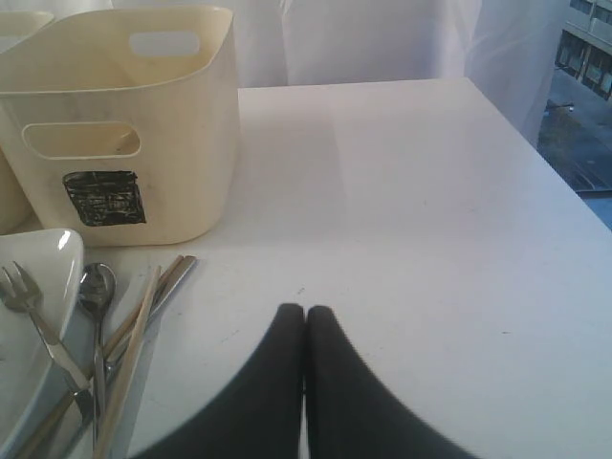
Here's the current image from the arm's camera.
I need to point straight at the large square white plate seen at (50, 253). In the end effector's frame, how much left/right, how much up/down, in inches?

It's 7in left and 3in down.

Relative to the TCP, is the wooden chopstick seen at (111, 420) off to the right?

no

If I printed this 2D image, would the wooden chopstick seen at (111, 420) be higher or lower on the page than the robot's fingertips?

In the 2D image, the wooden chopstick seen at (111, 420) appears lower than the robot's fingertips.

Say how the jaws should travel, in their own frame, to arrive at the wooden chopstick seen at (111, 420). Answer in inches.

Move the gripper 4in left, 5in down and 4in forward.

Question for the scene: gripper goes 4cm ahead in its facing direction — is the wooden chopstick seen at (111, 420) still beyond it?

yes

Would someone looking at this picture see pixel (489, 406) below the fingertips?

Yes.

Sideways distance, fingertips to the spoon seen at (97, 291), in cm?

My estimate is 15cm left.

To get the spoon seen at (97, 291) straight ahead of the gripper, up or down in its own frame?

For pointing at the spoon seen at (97, 291), the required vertical shift in the gripper's frame is down.

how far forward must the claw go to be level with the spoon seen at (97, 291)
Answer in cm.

Estimated 20cm.

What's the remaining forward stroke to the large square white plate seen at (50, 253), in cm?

That'd be 22cm.

